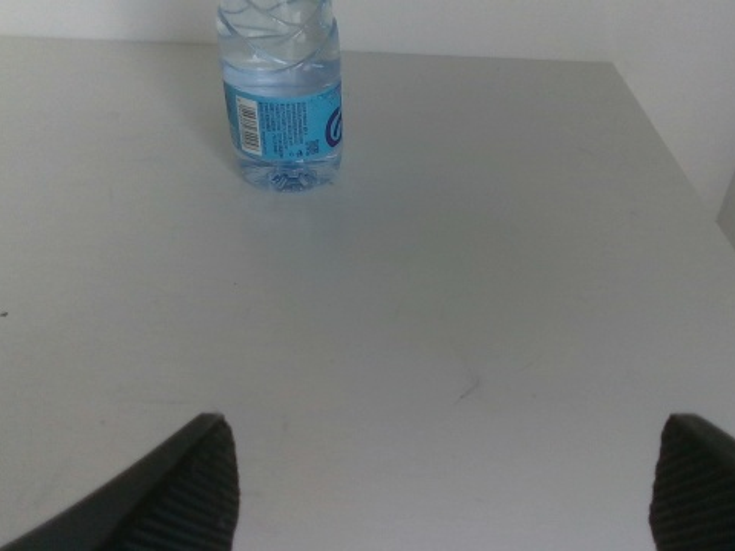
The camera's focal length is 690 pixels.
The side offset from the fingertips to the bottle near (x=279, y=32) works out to 7.7 centimeters left.
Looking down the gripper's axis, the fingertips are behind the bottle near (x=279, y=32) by 28.5 centimeters.
